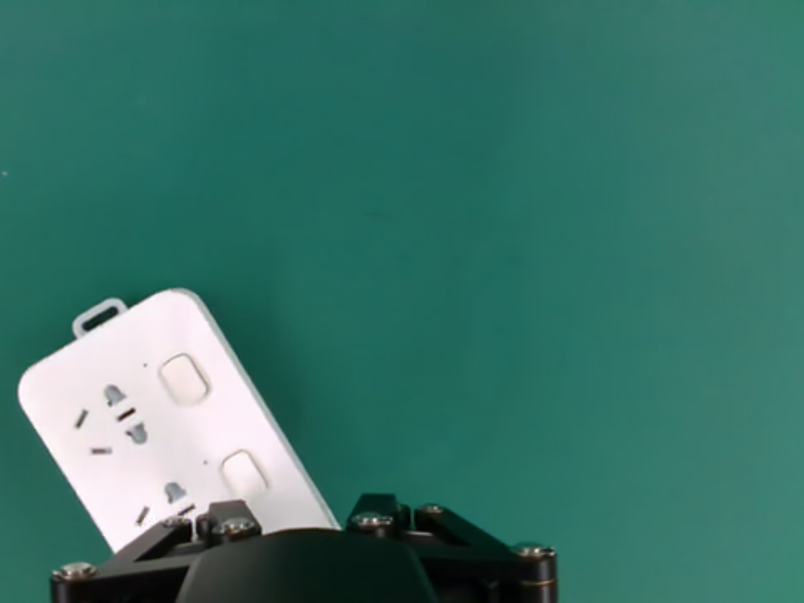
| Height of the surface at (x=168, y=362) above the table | 0.027 m |
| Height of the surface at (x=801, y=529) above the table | 0.000 m |
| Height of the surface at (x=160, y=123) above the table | 0.000 m |
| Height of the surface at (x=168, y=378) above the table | 0.027 m |
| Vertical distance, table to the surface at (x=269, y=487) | 0.026 m |
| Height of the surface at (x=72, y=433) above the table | 0.027 m |
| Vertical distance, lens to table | 0.306 m |
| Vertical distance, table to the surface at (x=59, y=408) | 0.028 m |
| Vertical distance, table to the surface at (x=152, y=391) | 0.027 m |
